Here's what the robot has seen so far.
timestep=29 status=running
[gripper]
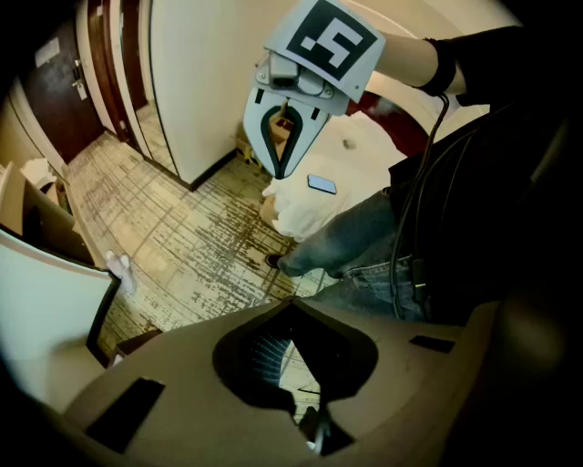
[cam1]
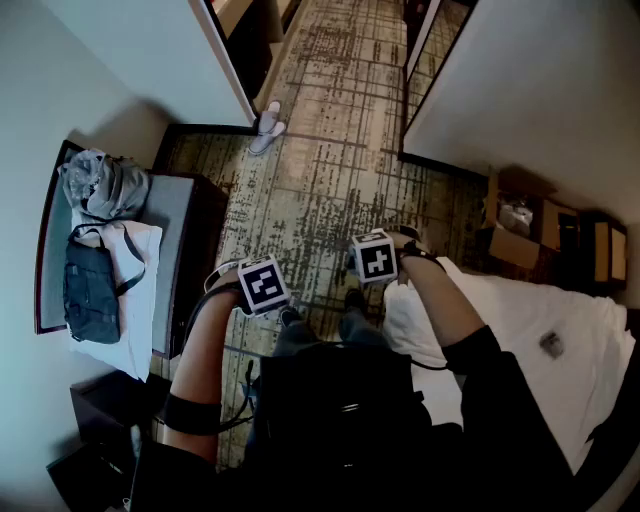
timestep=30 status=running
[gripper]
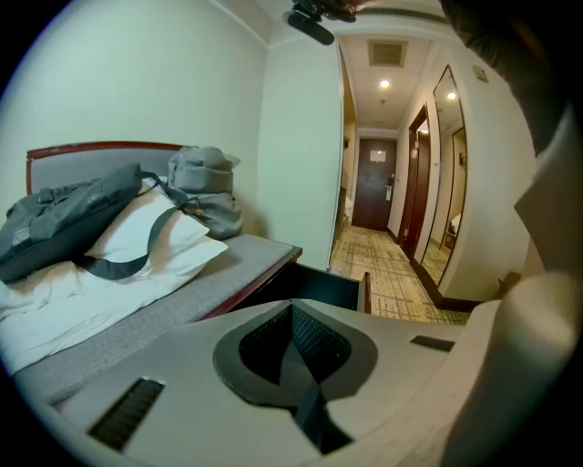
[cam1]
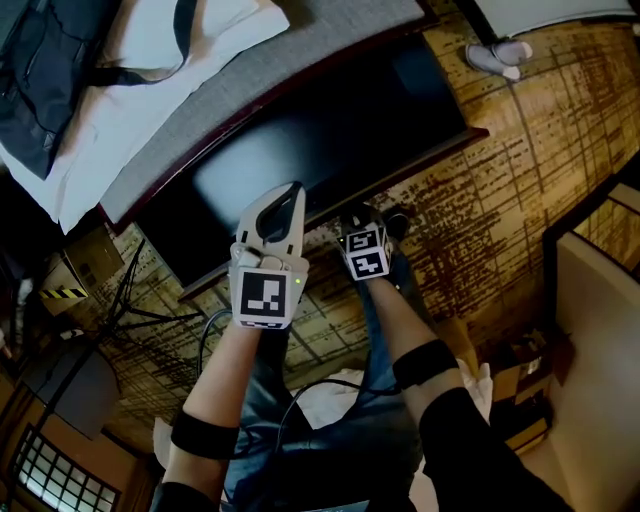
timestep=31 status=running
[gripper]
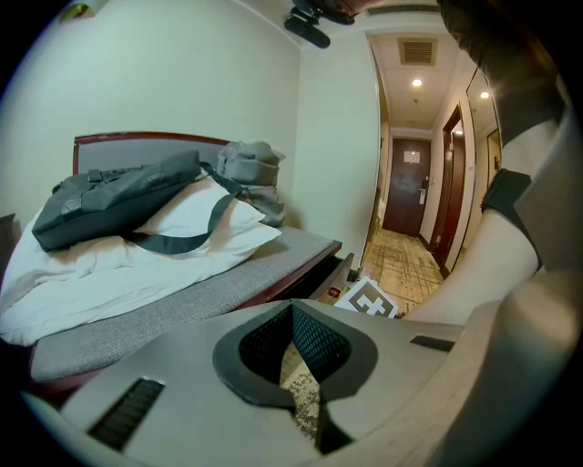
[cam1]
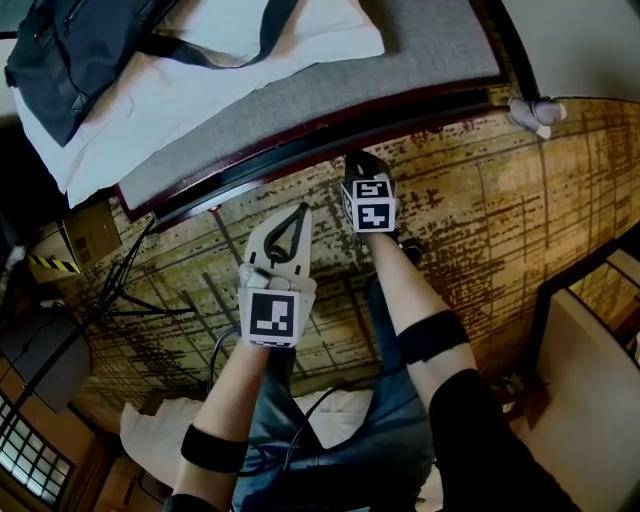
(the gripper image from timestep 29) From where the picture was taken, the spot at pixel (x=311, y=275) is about 1.06 metres away.
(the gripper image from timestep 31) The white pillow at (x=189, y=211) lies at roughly 0.28 metres from the camera.
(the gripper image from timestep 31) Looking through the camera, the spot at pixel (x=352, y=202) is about 0.90 metres away.
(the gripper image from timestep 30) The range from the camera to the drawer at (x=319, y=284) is 0.50 metres.
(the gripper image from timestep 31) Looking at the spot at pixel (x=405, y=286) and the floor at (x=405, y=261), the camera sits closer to the spot at pixel (x=405, y=286).
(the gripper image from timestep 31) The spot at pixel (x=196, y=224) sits 0.27 metres from the camera.
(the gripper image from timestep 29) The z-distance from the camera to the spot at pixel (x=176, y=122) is 0.53 metres.
